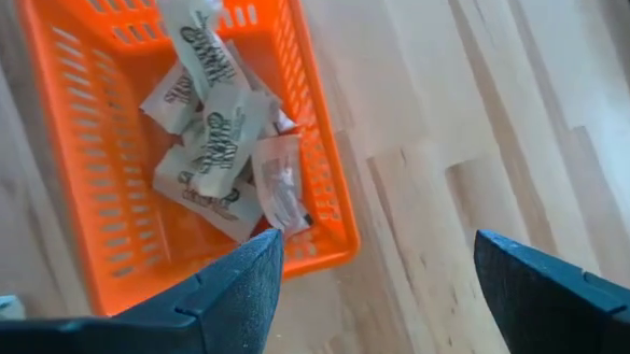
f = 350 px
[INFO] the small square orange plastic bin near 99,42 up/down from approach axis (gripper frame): 61 mm up
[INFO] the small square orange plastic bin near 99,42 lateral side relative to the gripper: left
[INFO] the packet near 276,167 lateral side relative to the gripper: left
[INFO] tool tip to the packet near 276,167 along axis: 91 mm
